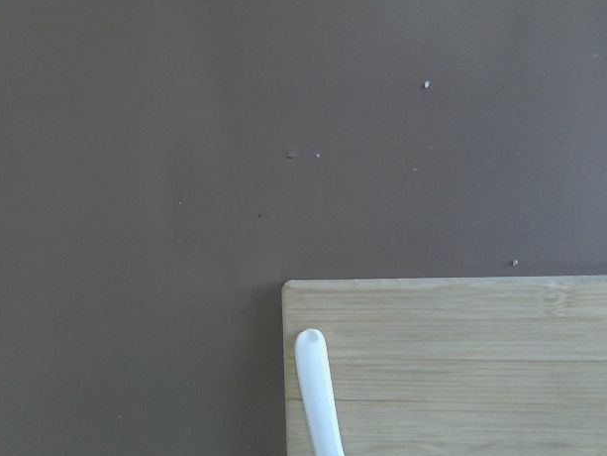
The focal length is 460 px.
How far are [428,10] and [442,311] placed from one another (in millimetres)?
166

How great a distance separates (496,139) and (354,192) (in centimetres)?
8.3

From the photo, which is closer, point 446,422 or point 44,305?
point 446,422

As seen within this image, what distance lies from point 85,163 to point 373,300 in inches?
7.63

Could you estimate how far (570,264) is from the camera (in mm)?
248

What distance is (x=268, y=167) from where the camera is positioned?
0.269m

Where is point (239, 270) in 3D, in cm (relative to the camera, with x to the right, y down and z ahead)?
(-3.8, 2.5, 27.3)

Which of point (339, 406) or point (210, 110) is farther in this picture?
point (210, 110)

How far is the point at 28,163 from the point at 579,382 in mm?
342

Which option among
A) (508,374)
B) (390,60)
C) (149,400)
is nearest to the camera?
(508,374)

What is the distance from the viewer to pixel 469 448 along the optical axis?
0.242 meters

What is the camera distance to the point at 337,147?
0.865 feet

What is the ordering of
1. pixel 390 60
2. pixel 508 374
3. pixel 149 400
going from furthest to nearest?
1. pixel 149 400
2. pixel 390 60
3. pixel 508 374

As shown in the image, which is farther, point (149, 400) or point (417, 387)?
point (149, 400)

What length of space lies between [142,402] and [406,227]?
0.193 m

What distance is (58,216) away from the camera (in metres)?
0.288

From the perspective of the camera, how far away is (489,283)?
0.239 metres

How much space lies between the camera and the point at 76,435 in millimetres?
290

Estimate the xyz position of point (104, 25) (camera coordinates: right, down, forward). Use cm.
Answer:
(-12.2, -12.4, 28.0)

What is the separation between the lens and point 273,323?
271 millimetres

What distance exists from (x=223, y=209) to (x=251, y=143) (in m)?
0.043

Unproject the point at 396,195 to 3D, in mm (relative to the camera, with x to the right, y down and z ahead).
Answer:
(53, -18, 260)

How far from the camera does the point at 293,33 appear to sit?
26.5cm
